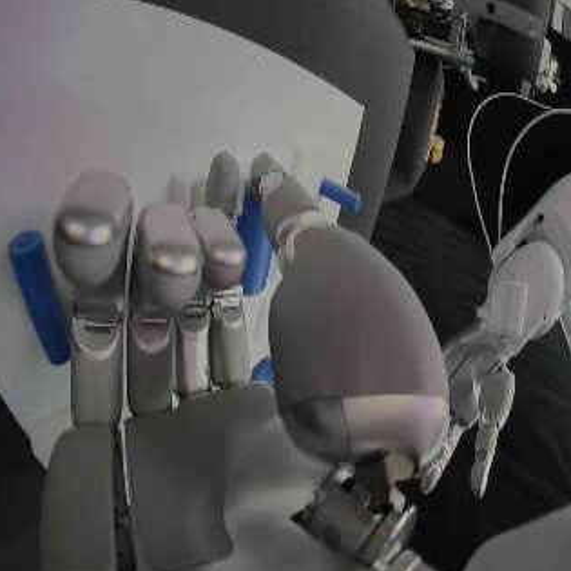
point (x=347, y=38)–the short blue peg at (x=341, y=193) distance: 13 centimeters.
point (x=207, y=100) camera range: 11 centimeters.
depth of the short blue peg at (x=341, y=193): 23 centimeters.
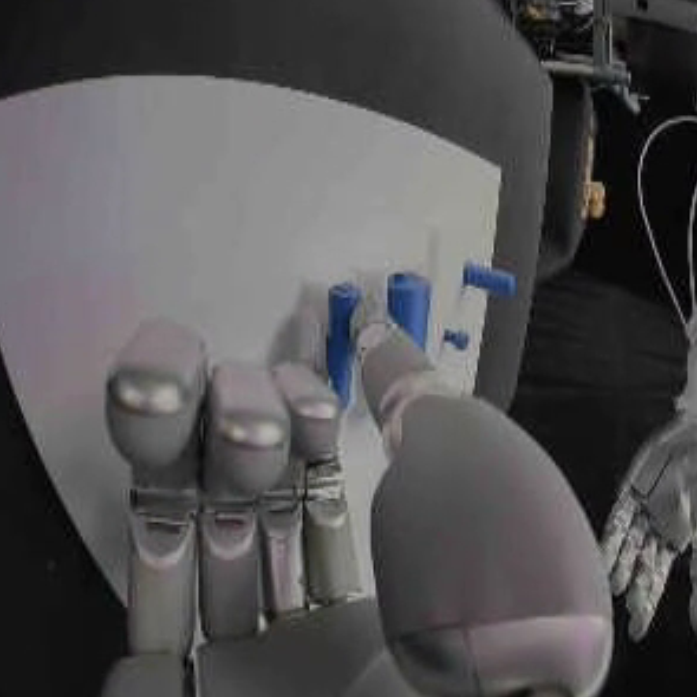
point (x=275, y=199)–the thin blue peg at (x=341, y=341) distance: 5 centimeters.
point (x=150, y=242) camera range: 8 centimeters.
depth of the thin blue peg at (x=341, y=341): 14 centimeters.
